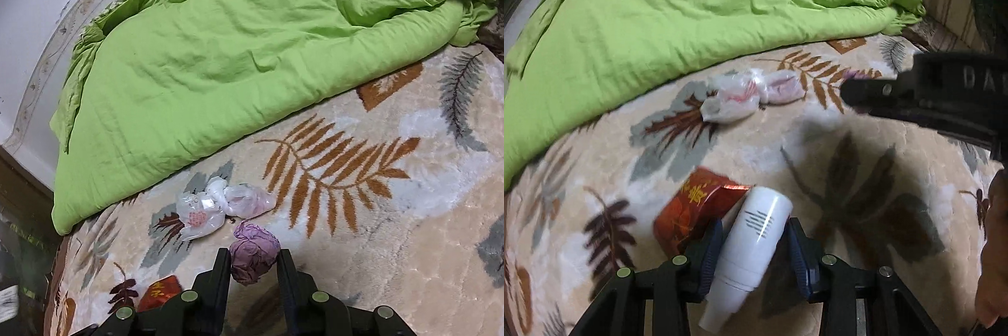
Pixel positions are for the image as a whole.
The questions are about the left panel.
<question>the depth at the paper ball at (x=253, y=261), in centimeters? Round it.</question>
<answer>11 centimeters</answer>
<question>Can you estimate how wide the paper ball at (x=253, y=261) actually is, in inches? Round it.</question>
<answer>1 inch</answer>
